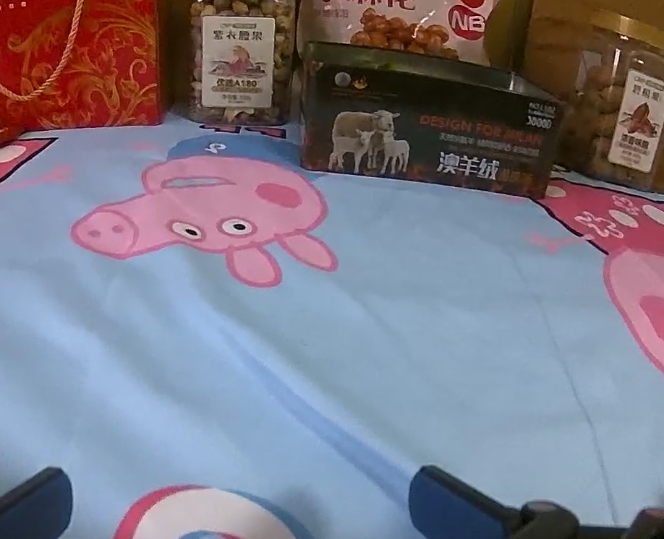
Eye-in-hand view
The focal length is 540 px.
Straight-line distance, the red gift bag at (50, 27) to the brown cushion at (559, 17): 526mm.
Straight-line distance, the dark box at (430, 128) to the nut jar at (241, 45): 180mm.
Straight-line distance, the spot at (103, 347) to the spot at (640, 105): 500mm.
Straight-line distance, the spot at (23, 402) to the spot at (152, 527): 79mm.
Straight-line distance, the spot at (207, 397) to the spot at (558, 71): 557mm.
